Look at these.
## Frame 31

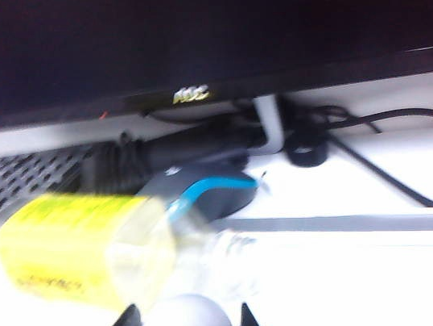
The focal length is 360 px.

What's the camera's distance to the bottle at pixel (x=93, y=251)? 187 millimeters
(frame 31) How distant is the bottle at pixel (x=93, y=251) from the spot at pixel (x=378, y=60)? 191 millimeters
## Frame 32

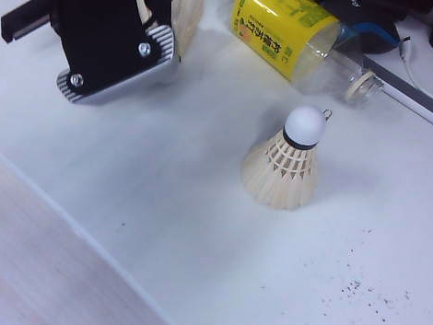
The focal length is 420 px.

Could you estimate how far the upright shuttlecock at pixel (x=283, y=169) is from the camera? 310 millimeters
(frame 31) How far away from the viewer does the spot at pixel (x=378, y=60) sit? 215 millimeters
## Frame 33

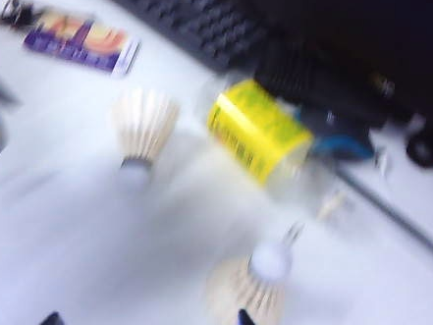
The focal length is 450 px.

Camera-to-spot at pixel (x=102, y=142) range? 412 millimeters
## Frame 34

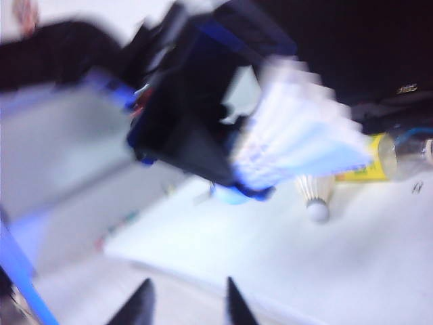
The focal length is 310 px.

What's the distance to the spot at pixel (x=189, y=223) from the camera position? 560 millimeters
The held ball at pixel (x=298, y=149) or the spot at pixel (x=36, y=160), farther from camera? The spot at pixel (x=36, y=160)
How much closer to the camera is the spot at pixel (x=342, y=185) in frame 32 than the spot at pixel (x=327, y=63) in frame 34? 162 millimeters
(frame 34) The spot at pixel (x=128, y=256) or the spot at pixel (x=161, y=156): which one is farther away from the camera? The spot at pixel (x=128, y=256)
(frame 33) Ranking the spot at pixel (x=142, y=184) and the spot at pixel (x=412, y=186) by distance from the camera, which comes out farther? The spot at pixel (x=412, y=186)
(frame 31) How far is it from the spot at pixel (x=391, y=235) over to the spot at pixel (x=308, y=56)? 118 millimeters
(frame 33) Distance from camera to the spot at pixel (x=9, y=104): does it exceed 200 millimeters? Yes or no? Yes
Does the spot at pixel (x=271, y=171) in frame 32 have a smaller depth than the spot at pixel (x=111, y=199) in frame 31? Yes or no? No
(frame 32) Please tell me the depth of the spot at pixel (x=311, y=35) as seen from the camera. 364 millimeters
